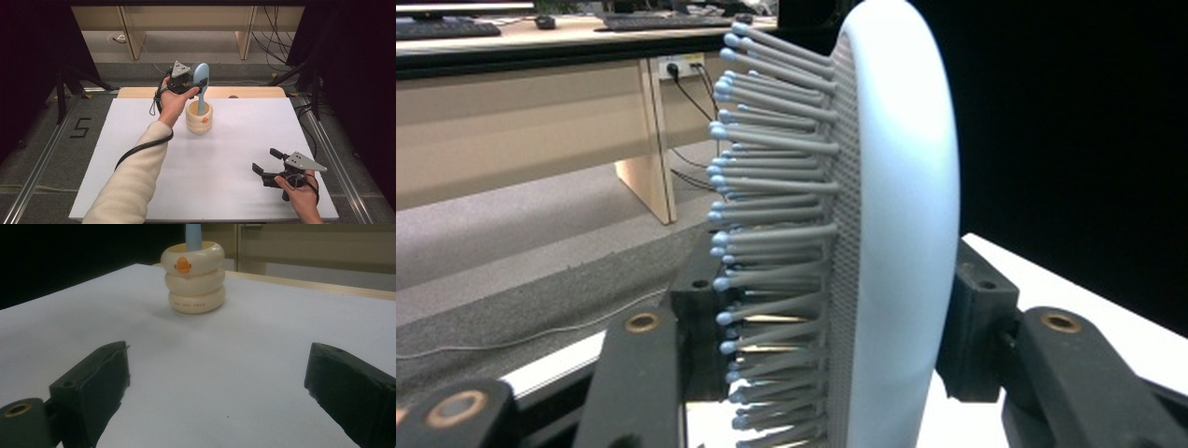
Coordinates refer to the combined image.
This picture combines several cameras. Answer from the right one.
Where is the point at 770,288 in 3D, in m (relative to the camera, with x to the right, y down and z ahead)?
(-0.005, 0.014, 0.087)

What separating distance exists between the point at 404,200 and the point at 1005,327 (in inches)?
62.17

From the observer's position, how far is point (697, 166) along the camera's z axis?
7.043 ft

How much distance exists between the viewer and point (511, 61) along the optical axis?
759mm

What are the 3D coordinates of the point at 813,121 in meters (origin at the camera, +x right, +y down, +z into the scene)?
(0.005, -0.022, 0.087)

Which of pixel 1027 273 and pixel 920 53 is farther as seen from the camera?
pixel 1027 273

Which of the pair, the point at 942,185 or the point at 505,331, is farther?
the point at 505,331

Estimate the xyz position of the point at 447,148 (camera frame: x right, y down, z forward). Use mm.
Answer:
(-992, -221, 1158)

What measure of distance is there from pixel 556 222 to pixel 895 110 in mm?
1933

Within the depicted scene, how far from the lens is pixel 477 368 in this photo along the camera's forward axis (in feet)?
3.59

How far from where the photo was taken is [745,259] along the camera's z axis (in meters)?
0.09

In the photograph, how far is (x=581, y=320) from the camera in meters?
1.26

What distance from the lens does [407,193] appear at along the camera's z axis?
1153 mm

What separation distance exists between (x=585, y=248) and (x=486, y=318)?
0.40 metres

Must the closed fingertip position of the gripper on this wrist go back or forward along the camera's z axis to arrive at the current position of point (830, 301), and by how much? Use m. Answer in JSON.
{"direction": "back", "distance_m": 0.032}

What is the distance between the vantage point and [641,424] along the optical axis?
2.00 inches

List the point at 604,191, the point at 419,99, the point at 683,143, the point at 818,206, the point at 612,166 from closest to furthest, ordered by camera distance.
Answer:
the point at 818,206 → the point at 419,99 → the point at 683,143 → the point at 604,191 → the point at 612,166

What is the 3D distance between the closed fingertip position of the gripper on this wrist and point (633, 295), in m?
1.38

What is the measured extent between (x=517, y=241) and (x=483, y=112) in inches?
23.56

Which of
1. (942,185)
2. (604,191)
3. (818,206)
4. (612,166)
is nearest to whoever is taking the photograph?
(942,185)

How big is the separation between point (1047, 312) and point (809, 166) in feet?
0.17

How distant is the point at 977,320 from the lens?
0.254 feet

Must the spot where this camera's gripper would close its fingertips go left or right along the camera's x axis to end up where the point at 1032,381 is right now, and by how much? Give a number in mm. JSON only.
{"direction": "right", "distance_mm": 29}

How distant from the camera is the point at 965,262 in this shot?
3.41 inches

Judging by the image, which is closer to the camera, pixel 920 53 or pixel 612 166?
pixel 920 53

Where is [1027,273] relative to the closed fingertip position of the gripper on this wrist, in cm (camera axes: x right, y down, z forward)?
(26.2, 4.8, 34.9)

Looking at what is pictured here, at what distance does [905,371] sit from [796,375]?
0.03 m
